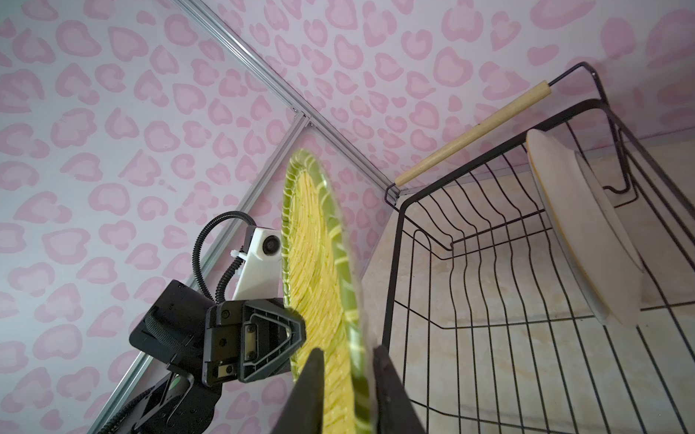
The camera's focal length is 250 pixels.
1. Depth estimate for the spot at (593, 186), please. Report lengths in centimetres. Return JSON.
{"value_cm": 26.0}
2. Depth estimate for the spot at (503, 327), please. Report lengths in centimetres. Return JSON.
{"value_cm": 39.1}
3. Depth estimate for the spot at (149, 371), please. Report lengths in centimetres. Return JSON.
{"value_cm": 55.4}
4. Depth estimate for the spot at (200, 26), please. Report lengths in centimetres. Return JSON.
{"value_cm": 64.4}
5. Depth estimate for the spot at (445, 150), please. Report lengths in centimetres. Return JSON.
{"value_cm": 40.8}
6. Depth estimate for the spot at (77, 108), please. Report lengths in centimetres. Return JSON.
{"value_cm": 52.9}
